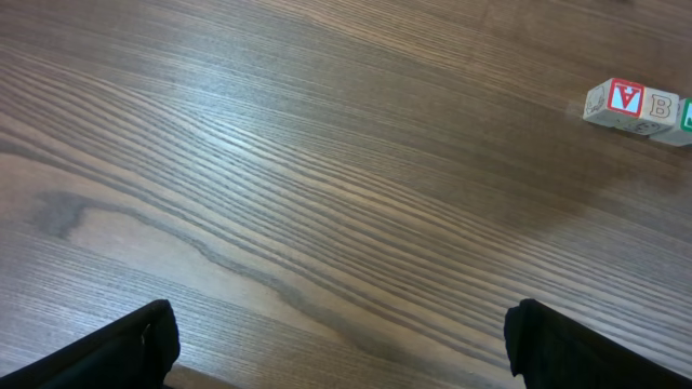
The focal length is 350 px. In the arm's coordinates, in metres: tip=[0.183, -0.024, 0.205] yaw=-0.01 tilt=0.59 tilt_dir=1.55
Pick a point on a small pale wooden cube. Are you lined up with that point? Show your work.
Small pale wooden cube: at (616, 97)
Where the gripper would land: (343, 265)
Error right in the picture ≈ 0.236 m
Error up in the picture ≈ 0.148 m
Picture right, in the arm's axes = (cos(yaw), sin(yaw)) = (cos(-0.01), sin(-0.01)) = (1.000, -0.010)
Picture up, in the arm's axes = (-sin(yaw), cos(yaw)) = (0.010, 1.000)
Move = error right * picture right + error up * picture up = 0.236 * (1.000, -0.010) + 0.148 * (0.010, 1.000) = (0.237, 0.146) m
Goal = tip + move = (0.183, -0.024) + (0.237, 0.146) = (0.420, 0.122) m
Distance to move = sqrt(0.237^2 + 0.146^2) = 0.278 m
Lined up (within 0.02 m)? 0.278 >= 0.02, so no
